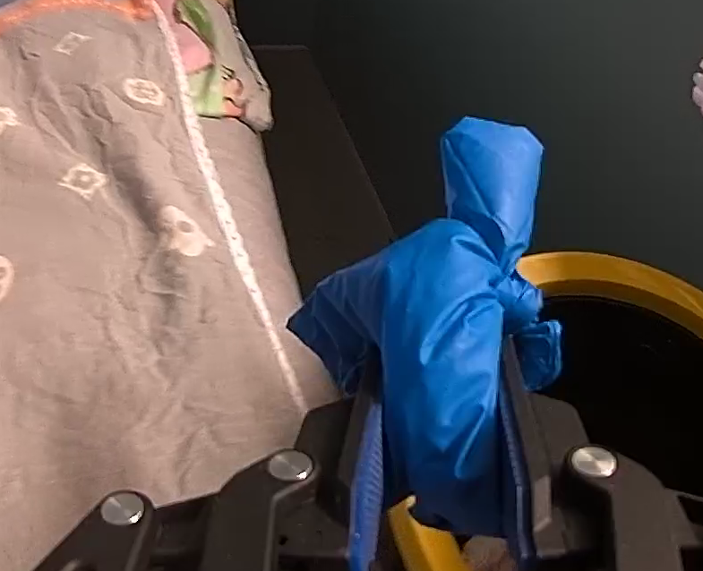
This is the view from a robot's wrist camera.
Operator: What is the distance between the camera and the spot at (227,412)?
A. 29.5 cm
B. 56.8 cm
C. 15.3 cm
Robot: A
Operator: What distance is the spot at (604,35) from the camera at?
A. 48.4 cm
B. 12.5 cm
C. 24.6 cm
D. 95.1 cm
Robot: A
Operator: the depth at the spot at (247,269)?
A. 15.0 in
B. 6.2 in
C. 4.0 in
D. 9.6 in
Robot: A
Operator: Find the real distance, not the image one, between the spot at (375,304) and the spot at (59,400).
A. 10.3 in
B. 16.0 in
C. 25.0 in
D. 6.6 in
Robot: A
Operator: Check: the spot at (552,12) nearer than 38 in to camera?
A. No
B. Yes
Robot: B
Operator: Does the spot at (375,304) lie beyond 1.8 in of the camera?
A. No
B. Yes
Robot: B
